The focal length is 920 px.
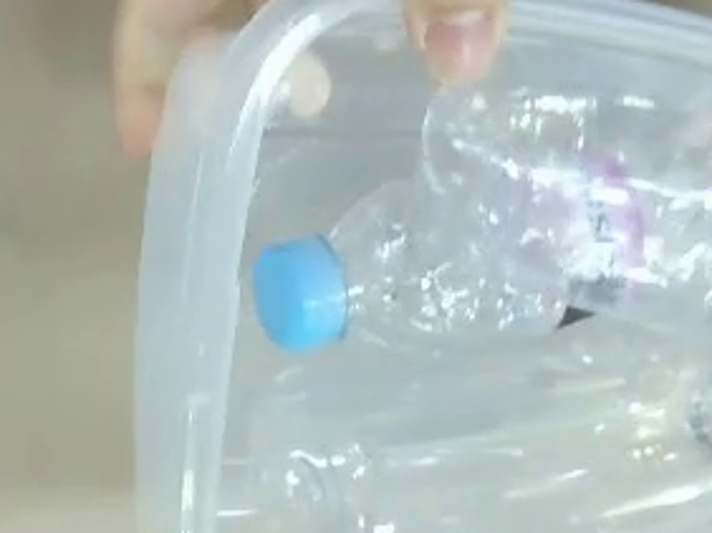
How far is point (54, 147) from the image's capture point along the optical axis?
34.0 centimetres

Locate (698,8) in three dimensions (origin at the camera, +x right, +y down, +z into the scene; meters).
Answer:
(0.205, -0.152, 0.503)

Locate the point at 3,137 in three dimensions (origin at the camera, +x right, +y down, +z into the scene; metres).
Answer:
(-0.132, -0.051, 0.328)

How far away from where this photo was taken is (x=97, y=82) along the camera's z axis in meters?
0.342

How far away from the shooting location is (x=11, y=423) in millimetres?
356

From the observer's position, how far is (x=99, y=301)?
364 mm

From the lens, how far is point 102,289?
36.4cm

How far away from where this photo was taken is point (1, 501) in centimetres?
36.1

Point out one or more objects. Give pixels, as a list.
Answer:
- blue cap (296,289)

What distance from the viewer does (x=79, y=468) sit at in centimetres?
37.7

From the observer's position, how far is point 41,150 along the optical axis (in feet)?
1.106
